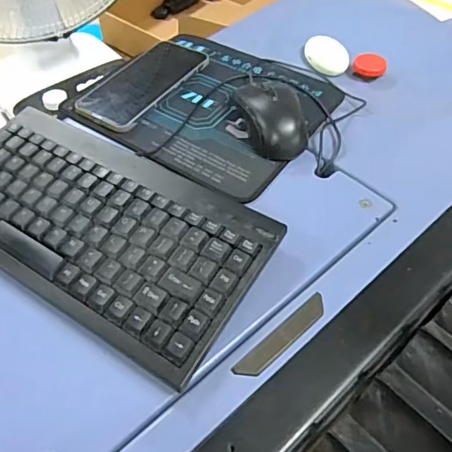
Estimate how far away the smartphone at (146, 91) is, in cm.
54.9
